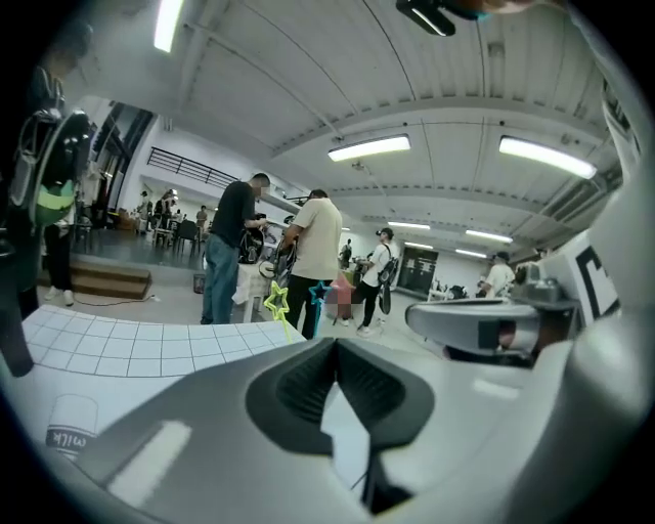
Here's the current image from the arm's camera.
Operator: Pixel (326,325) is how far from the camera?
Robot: ~2246 mm
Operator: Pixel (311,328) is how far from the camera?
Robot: ~1374 mm
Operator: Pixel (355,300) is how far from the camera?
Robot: ~2486 mm
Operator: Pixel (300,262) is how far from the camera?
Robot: ~1236 mm
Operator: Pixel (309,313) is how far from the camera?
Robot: ~1387 mm
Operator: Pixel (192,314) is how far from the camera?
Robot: ~1402 mm
